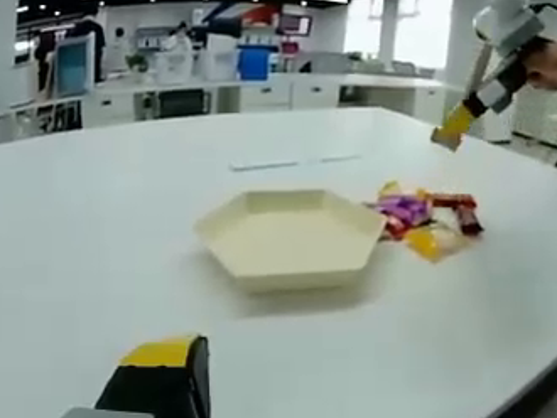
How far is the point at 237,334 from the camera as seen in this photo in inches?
11.21

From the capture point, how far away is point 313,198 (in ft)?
1.58

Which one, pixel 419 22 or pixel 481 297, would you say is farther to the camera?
pixel 419 22

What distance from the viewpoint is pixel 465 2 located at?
350.7cm

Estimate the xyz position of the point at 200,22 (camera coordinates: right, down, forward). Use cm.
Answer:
(-156.7, -311.8, 555.8)

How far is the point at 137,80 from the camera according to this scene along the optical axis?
252.1cm

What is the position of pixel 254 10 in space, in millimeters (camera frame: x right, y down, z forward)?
(-611, -3275, 5417)

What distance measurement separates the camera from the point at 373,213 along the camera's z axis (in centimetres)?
40.9

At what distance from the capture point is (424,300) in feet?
1.01

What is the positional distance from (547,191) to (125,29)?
6.92 m

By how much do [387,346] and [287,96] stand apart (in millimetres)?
2466

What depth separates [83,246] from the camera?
407 millimetres

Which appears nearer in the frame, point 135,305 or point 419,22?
point 135,305

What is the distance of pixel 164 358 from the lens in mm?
101

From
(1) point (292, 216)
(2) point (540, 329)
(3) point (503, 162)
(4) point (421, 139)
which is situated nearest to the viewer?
(2) point (540, 329)

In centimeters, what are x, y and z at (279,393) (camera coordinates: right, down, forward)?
(-0.7, 12.8, 22.8)

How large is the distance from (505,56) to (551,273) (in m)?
0.26

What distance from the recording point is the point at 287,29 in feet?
16.24

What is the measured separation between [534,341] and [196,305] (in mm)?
303

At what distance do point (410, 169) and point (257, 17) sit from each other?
18.763 feet

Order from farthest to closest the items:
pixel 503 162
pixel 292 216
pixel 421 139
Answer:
pixel 421 139 > pixel 503 162 > pixel 292 216

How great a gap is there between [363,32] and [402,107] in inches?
101.85

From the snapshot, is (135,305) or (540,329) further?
(135,305)
